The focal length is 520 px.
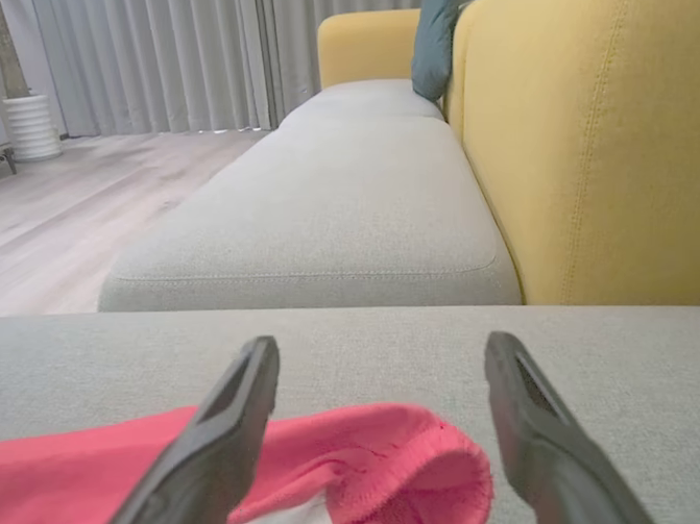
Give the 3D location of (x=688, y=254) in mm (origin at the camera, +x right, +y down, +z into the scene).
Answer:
(352, -8, 517)

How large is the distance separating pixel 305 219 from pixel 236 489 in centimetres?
67.1

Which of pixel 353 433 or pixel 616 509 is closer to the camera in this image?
pixel 616 509

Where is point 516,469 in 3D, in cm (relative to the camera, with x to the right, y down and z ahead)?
(2.8, 3.5, 8.3)

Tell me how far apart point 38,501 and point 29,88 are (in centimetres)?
412.0

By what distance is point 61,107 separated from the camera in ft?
13.193

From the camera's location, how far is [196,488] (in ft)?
0.236

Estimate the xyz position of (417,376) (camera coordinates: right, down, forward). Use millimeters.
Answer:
(47, 80, 350)

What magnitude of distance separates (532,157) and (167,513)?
650 mm

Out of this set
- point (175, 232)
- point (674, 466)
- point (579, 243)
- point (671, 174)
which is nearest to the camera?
point (674, 466)

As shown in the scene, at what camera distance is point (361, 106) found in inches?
73.79

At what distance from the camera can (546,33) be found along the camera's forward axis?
2.041 ft

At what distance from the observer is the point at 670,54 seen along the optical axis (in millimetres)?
459

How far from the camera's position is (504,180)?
805mm

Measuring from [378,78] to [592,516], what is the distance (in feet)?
9.627

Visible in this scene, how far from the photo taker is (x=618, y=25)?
1.571 feet

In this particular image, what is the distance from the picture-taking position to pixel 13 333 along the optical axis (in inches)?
18.85

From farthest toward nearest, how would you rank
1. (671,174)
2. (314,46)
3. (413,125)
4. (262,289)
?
1. (314,46)
2. (413,125)
3. (262,289)
4. (671,174)

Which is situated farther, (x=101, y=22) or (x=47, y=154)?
(x=101, y=22)

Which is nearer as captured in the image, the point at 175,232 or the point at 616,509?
the point at 616,509

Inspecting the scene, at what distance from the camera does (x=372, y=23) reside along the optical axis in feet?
9.008

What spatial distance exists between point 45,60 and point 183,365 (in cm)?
432.4

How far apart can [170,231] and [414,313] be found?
0.439 metres
